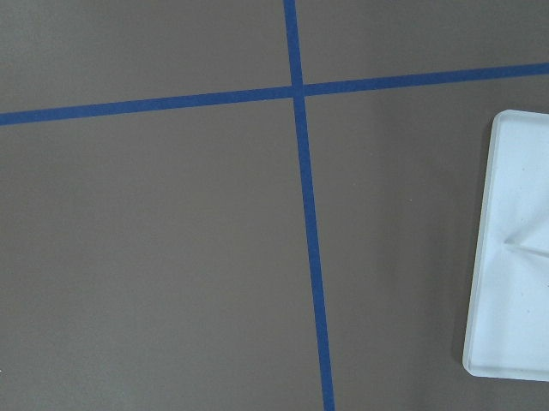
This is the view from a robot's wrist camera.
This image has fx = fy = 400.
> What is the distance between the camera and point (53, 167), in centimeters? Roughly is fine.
34 centimeters
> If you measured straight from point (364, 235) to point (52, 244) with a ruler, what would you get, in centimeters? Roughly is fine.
27 centimeters
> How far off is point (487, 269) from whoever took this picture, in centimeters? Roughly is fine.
36 centimeters
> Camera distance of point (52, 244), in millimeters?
349 millimeters
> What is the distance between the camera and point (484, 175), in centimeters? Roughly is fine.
36 centimeters
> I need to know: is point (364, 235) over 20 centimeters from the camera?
Yep
